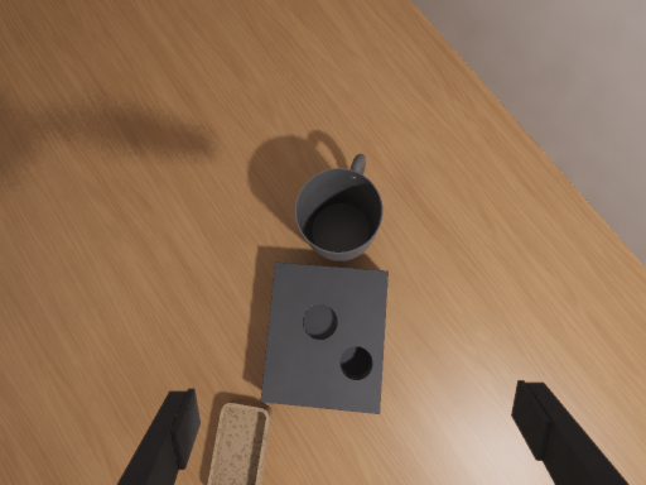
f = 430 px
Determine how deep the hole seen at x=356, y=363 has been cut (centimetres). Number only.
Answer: 2.8
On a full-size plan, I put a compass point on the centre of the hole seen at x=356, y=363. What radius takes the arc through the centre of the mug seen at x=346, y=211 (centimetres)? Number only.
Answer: 13.1
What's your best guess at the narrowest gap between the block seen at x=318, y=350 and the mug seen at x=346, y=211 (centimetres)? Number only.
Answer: 0.6
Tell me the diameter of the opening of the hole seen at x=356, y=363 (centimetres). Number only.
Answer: 3.0
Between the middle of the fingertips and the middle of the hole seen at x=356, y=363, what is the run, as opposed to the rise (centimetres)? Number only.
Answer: 1.4
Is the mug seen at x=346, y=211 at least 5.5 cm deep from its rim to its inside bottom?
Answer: Yes.
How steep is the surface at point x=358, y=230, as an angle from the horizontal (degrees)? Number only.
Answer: 0
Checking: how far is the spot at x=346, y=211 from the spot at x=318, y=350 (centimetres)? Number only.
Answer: 14.7
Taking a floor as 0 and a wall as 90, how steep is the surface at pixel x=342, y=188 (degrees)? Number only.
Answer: 86
